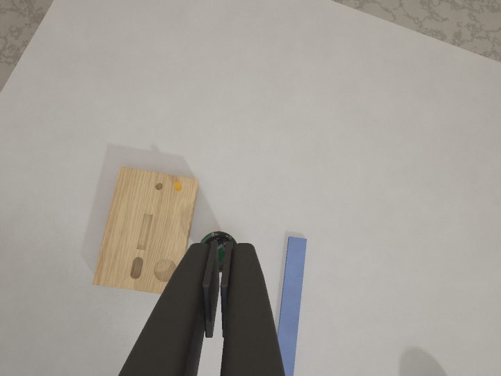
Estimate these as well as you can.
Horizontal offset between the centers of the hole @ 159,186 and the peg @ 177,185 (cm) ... 2.7 cm
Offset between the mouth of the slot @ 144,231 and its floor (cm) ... 0.5 cm
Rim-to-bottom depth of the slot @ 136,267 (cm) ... 1.7 cm
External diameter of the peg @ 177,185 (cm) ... 0.9 cm
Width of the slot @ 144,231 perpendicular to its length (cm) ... 1.2 cm
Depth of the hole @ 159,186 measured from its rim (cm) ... 0.8 cm
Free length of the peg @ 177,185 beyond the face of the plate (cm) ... 1.7 cm
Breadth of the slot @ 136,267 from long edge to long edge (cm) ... 1.4 cm
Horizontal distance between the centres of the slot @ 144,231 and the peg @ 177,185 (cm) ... 7.4 cm
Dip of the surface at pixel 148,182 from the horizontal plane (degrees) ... 0 deg
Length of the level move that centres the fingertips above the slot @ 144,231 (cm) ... 10.9 cm
